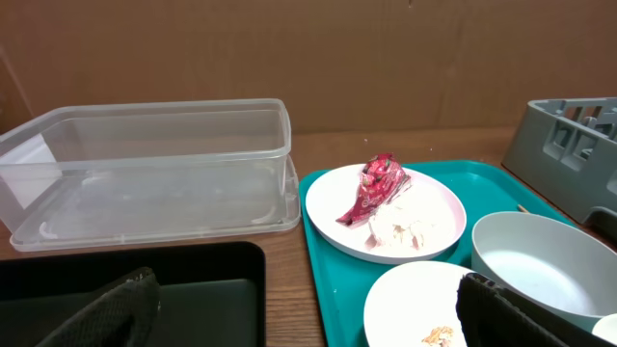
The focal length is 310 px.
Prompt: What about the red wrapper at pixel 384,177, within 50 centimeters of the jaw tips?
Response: yep

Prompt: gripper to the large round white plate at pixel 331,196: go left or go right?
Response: right

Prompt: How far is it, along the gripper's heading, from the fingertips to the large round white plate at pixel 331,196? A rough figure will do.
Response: 29 centimeters

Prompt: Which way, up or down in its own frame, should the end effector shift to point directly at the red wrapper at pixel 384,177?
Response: down

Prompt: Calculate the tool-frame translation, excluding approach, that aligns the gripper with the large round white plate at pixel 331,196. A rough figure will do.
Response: 3 centimeters to the right, then 13 centimeters down

